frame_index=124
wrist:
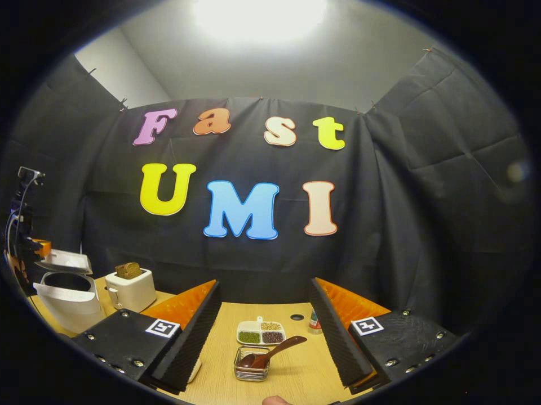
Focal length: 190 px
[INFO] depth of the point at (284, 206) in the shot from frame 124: 89.1 cm
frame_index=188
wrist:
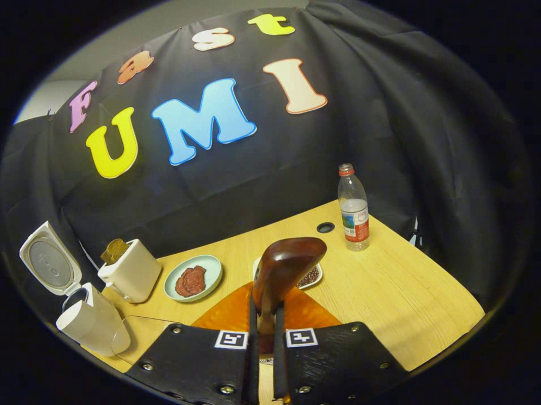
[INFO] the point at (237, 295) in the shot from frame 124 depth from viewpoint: 77.3 cm
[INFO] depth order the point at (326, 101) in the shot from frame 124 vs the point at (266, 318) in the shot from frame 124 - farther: The point at (326, 101) in the shot from frame 124
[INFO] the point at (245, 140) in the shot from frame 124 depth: 97.1 cm
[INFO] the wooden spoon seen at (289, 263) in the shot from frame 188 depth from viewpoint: 7.5 cm
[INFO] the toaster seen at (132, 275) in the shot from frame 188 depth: 39.7 cm
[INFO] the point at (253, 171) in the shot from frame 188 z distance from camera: 65.8 cm
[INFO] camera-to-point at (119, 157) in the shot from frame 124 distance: 85.7 cm
